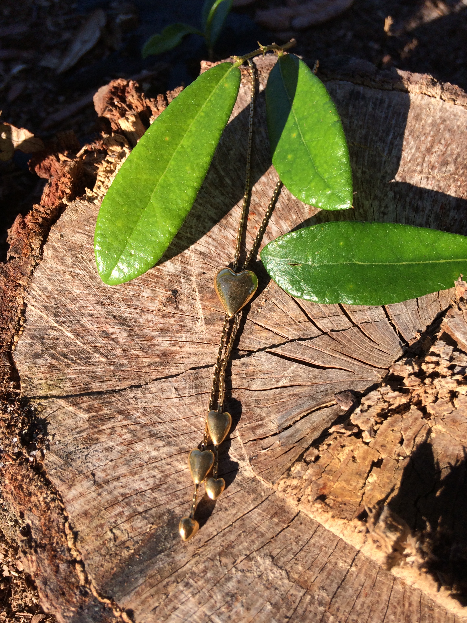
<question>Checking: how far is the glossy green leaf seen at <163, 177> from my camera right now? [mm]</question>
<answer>Approx. 200 mm.</answer>
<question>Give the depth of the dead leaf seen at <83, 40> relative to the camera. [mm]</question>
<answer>Approx. 344 mm.</answer>
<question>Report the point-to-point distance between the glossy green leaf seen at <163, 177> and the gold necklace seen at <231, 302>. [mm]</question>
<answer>Approx. 48 mm.</answer>
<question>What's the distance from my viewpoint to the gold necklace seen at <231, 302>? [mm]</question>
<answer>Approx. 199 mm.</answer>
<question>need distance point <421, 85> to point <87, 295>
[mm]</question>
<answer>Approx. 143 mm.</answer>
